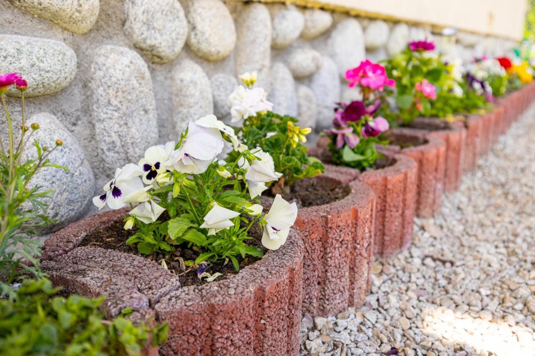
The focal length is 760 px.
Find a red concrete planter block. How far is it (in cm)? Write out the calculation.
Position in the image: (191, 308)
Endpoints: (44, 261), (298, 321)
Size in pixels = sqrt((298 - 44)^2 + (321 - 261)^2) = 261 px
True size: about 32.1 cm
Distance from the camera = focal length * true size / size in pixels = 760 * 32.1 / 261 = 93.5 cm
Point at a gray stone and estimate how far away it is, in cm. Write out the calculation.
Position in the image: (121, 106)
Endpoints: (118, 46), (124, 164)
Size in pixels = sqrt((124 - 118)^2 + (164 - 46)^2) = 118 px
True size: about 18.4 cm
Distance from the camera = focal length * true size / size in pixels = 760 * 18.4 / 118 = 118.5 cm
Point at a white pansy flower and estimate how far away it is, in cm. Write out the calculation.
Position in the image: (197, 150)
Endpoints: (176, 169), (218, 129)
Size in pixels = sqrt((218 - 176)^2 + (169 - 129)^2) = 58 px
True size: about 7.5 cm
Distance from the camera = focal length * true size / size in pixels = 760 * 7.5 / 58 = 98.3 cm
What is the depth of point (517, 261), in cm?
144.3
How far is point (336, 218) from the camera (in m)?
1.139
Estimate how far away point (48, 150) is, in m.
1.077
